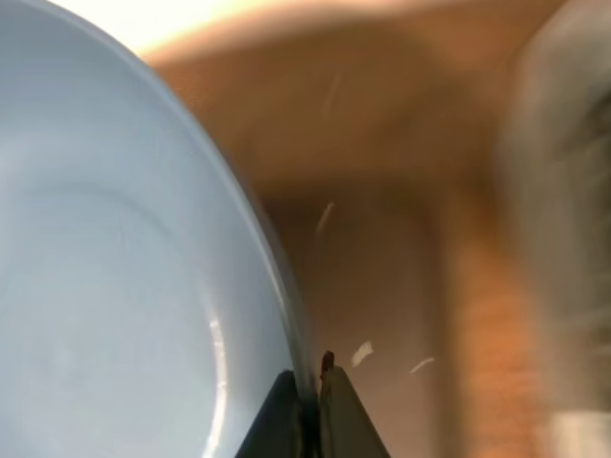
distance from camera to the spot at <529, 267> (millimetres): 263
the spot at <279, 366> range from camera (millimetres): 123
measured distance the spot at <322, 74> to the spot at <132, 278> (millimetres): 241
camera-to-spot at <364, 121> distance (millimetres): 318
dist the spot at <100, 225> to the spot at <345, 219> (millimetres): 179
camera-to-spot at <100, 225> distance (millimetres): 145
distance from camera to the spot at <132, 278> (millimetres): 141
